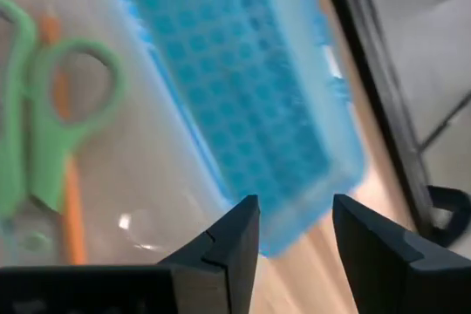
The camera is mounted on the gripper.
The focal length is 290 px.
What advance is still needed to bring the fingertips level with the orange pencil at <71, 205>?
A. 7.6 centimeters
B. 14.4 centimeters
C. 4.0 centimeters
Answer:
C. 4.0 centimeters
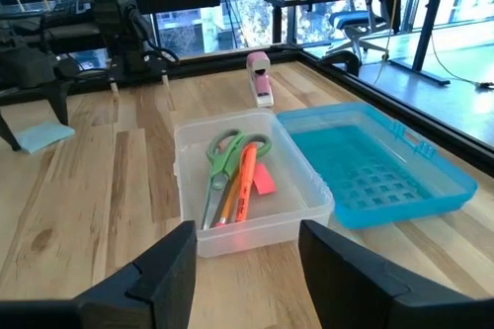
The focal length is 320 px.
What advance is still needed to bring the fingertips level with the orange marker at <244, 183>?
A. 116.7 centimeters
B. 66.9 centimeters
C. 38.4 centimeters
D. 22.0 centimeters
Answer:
D. 22.0 centimeters
